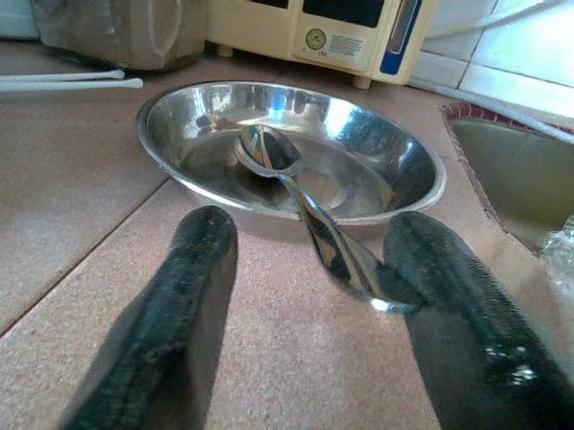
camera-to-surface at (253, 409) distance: 4 in
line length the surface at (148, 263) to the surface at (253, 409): 3 in
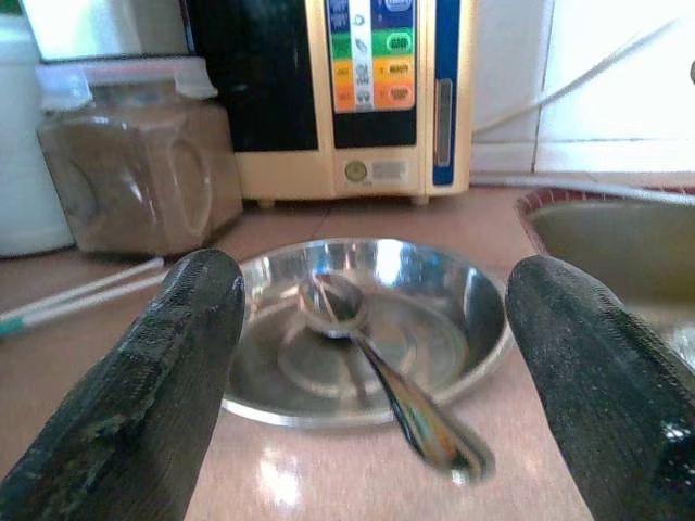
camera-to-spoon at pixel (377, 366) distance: 7 in
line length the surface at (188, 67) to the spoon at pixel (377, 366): 10 in
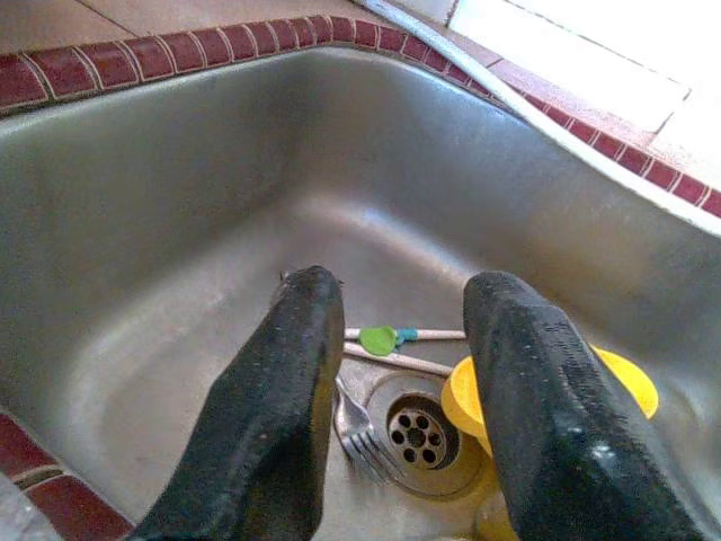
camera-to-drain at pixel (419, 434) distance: 12 in
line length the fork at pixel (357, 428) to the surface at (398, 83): 9 in
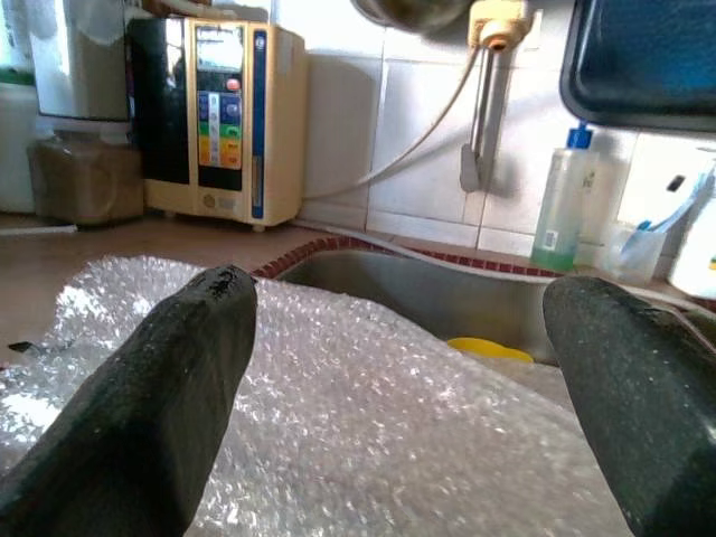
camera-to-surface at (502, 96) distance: 26 in
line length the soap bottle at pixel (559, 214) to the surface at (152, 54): 24 in
